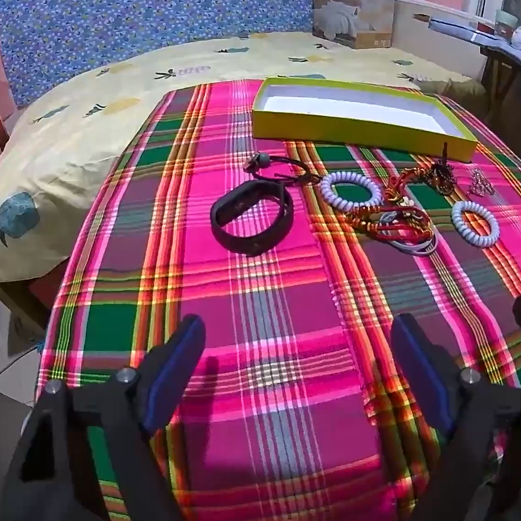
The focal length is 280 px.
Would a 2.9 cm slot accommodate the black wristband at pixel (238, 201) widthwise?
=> no
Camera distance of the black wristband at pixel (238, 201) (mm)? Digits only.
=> 212
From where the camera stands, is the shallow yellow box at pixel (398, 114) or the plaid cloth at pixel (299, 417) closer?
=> plaid cloth
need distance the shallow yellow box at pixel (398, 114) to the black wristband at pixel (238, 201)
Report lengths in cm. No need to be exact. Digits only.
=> 31
